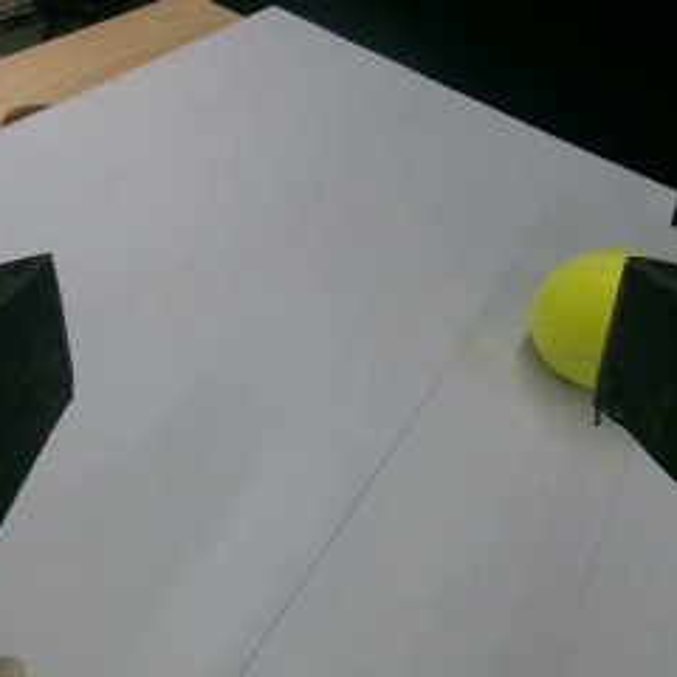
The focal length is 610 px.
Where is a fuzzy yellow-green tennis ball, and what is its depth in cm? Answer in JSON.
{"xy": [576, 291], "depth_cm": 27.9}
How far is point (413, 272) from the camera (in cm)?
35.0
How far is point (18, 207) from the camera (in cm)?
33.1
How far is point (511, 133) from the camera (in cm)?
47.1
